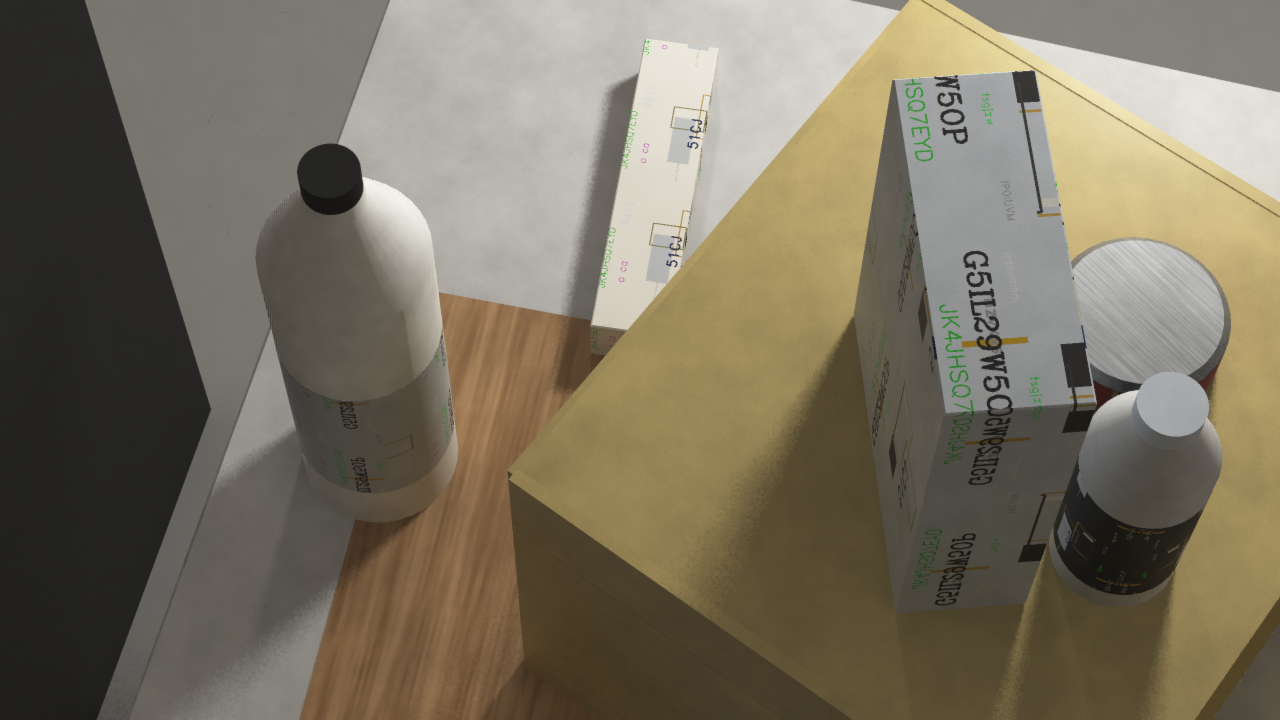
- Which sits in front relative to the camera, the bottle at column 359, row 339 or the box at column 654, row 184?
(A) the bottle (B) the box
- (A)
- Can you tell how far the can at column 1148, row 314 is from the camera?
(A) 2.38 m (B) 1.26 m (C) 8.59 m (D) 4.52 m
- (B)
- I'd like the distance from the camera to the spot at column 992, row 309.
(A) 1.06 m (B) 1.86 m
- (A)
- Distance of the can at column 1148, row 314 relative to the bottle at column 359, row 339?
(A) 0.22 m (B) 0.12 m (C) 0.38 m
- (C)
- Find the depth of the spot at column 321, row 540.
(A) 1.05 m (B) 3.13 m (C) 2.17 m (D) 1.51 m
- (D)
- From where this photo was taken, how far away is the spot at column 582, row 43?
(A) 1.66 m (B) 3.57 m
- (A)
